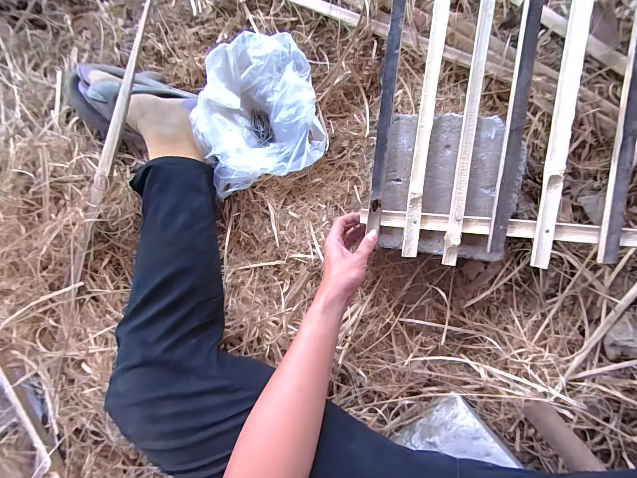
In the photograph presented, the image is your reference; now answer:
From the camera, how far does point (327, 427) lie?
346mm

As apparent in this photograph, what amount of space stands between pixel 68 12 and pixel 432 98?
28.26 inches

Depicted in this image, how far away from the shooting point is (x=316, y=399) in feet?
1.118

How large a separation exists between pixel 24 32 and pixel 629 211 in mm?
1119

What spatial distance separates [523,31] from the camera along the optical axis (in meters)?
0.370

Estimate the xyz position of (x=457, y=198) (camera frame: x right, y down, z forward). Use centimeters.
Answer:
(20.1, -5.9, 41.0)

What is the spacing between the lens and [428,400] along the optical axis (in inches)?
19.58

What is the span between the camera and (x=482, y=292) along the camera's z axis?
0.482m

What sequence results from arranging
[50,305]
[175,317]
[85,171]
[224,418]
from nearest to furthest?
1. [224,418]
2. [175,317]
3. [50,305]
4. [85,171]

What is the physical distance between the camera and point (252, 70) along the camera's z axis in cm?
49.4

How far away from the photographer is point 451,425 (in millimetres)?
416

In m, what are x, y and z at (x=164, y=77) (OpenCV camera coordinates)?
(-0.291, -0.304, 0.536)

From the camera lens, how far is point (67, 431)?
462 millimetres

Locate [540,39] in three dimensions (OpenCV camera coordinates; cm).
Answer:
(34.0, -30.7, 43.5)

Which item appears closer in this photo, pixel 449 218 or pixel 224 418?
pixel 224 418

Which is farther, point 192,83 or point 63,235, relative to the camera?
point 192,83

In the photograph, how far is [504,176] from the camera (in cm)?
39.0

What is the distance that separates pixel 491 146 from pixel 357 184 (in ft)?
0.704

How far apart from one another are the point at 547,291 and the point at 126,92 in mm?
702

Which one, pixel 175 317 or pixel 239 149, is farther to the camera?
pixel 239 149

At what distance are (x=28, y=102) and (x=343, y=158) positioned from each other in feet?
1.887

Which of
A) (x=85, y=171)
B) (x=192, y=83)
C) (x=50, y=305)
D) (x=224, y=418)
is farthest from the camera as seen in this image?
(x=192, y=83)

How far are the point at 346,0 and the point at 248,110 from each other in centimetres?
24.9
